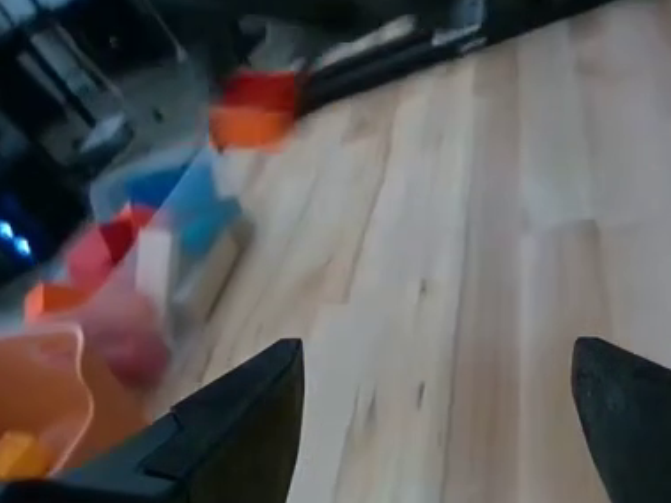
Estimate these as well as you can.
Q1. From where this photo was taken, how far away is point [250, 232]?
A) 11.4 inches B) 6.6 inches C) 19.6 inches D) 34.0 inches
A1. C

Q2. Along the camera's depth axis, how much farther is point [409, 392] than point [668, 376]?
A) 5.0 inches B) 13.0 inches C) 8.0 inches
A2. C

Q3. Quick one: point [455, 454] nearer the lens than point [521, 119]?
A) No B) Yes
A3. B

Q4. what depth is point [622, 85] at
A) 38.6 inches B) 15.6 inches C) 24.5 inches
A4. B

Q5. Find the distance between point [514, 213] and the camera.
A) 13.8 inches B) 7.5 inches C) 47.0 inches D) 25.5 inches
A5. A

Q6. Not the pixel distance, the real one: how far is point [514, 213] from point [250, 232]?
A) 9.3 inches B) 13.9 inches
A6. A

